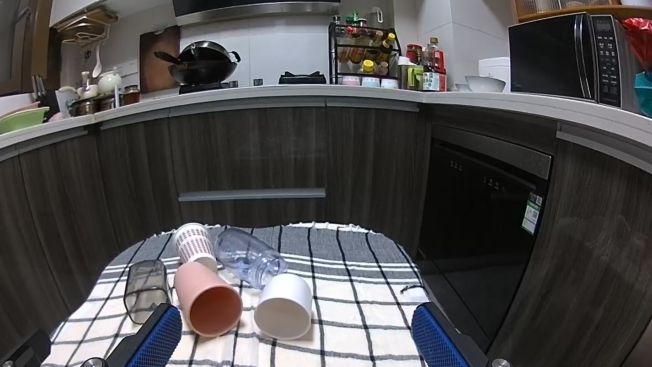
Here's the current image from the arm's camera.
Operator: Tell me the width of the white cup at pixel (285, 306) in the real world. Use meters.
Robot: 0.064m
